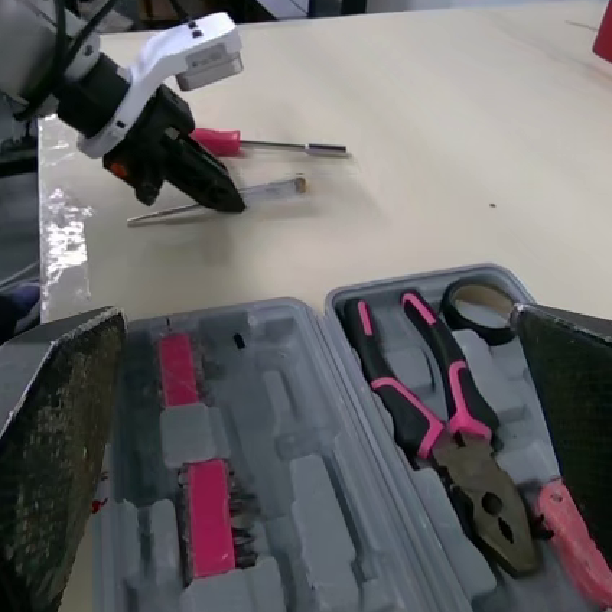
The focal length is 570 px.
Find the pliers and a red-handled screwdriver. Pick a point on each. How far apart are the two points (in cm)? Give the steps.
Pliers: pixel (488, 503), depth ≈ 24.1 cm
Red-handled screwdriver: pixel (225, 145), depth ≈ 44.9 cm
Offset across the image ≈ 24.4 cm
Depth offset = 44.9 - 24.1 = 20.8 cm
Straight-line distance = sqrt(offset across the image^2 + depth offset^2) = sqrt(24.4^2 + 20.8^2) = 32.1 cm
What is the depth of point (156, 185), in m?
0.377
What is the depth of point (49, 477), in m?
0.067
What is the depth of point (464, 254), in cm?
38.5
